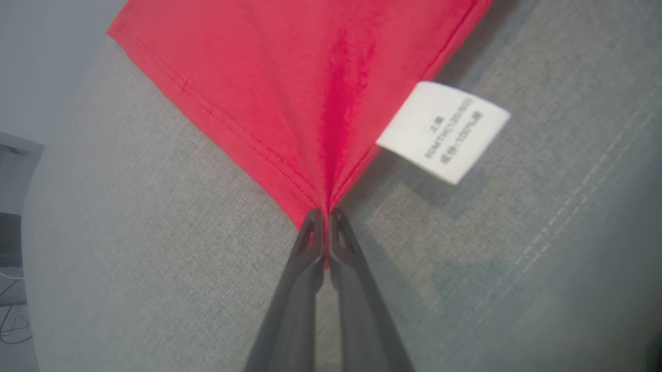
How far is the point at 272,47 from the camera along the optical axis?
0.454 ft

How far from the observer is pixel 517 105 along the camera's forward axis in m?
0.11

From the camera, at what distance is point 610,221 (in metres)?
0.10

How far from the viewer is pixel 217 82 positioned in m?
0.15

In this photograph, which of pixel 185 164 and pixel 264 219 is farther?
pixel 185 164

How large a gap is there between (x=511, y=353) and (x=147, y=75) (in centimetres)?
28.6

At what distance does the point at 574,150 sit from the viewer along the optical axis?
0.11m

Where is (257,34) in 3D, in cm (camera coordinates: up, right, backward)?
(8.3, -4.1, -14.5)

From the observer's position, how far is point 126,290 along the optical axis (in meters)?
0.17

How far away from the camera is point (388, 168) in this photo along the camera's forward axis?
0.404ft

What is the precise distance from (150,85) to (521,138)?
25.3cm

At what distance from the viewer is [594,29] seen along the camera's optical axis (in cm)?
10.8

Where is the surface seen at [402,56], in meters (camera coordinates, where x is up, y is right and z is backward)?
(0.052, 0.031, -0.108)

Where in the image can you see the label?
(444, 131)

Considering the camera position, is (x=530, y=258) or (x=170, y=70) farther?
(x=170, y=70)

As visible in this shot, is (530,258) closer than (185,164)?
Yes

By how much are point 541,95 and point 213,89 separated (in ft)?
0.56

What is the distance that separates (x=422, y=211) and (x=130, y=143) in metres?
0.22
